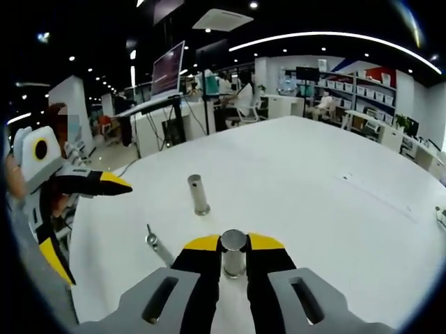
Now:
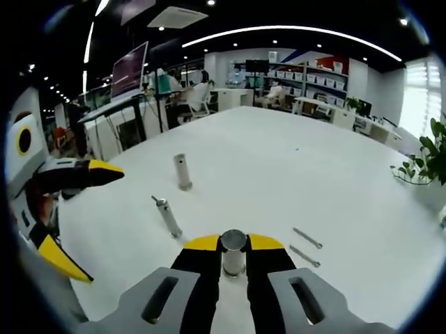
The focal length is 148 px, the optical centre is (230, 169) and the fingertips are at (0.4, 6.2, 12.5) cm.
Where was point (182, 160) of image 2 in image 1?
[197, 183]
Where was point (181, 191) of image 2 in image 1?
[198, 215]
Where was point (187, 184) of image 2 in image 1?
[203, 208]
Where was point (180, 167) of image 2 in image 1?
[194, 190]
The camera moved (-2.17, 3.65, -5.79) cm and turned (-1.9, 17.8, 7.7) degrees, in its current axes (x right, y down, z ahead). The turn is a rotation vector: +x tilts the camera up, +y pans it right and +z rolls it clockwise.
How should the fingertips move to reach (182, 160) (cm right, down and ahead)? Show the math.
In image 1: (197, 183)
Lens distortion: small
Without the rotation = (197, 183) rotated by (1.9, -17.8, -7.7) degrees = (146, 188)
Parallax in x = 146 − 182 = -36 px
Pixels from centre = 146 − 230 = -84 px
Depth = (focal length × move right − pixels from centre × move ahead) ÷ parallax = (148 × (-2.17) − (-84) × (-5.79)) ÷ (-36) = (-321.16 − 486.36) ÷ (-36) = -807.52 ÷ (-36) = 22.4 cm
Right of the camera ≈ -7.4 cm
Down from the camera ≈ -1.5 cm
Offset = (right, down, depth) − fingertips = (-7.4, -1.5, 22.4) − (0.4, 6.2, 12.5) = (-7.8, -7.7, 9.9) cm
Would the fingertips close on that exact spot? no
